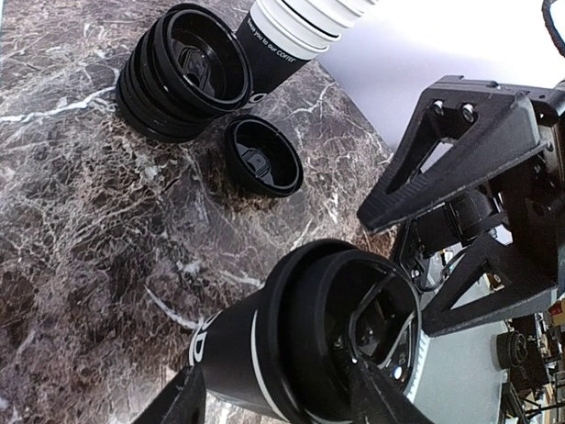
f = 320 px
[INFO] the spot at (351, 219) distance from viewpoint: 37 cm.
[INFO] camera-to-spot at (494, 327) distance: 60 cm.
[INFO] the spot at (81, 74) / the spot at (229, 372) distance: 26 cm.
[INFO] the spot at (75, 247) camera range: 17 cm.
[INFO] depth at the spot at (90, 201): 19 cm.
